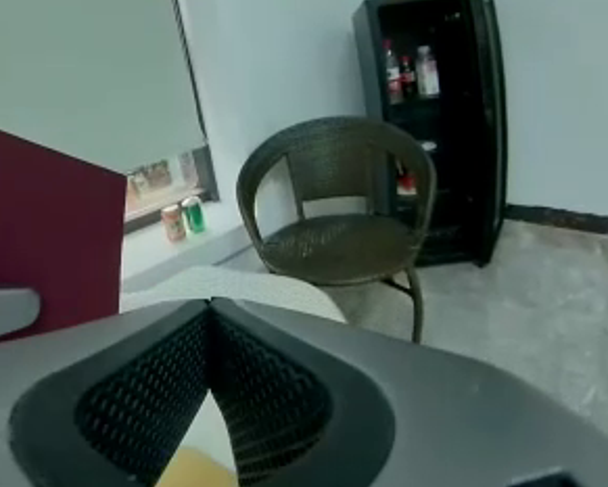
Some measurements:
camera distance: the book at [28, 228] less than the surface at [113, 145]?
Yes.

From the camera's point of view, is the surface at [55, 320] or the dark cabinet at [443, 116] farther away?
The dark cabinet at [443, 116].

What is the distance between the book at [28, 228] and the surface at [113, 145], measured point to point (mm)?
About 870 mm.

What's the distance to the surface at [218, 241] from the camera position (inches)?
About 40.4 in.

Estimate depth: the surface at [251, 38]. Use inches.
About 35.2 in.

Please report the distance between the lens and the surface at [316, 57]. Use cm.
About 114.8 cm.

